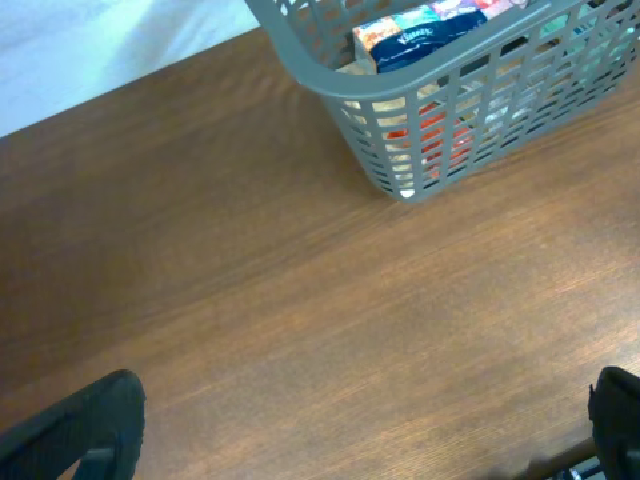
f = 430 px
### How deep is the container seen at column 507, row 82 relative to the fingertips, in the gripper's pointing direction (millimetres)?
344 millimetres

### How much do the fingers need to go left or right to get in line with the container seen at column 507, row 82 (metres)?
0.113 metres right

